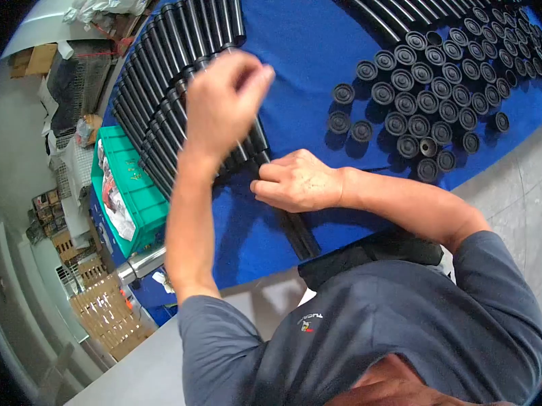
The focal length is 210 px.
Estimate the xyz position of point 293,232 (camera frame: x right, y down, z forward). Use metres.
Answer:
(0.044, 0.057, 0.396)

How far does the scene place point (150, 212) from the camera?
0.51 m

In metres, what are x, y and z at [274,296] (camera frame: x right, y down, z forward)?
(0.016, 0.453, 0.929)

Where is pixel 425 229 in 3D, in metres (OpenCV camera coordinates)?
(0.222, 0.037, 0.237)

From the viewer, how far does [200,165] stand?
21.8 cm

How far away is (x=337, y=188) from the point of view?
0.932ft

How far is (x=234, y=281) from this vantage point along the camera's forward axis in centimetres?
55.2

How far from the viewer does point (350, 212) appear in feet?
1.19

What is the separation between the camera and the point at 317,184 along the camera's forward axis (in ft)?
0.91

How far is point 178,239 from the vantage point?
0.27 meters

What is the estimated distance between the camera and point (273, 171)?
28.7 cm

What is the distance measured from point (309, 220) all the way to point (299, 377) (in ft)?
0.89

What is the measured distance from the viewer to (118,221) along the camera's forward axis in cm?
61.0

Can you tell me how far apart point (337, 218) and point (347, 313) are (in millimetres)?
186

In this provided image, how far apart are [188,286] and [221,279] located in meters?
0.32

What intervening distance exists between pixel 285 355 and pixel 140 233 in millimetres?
515
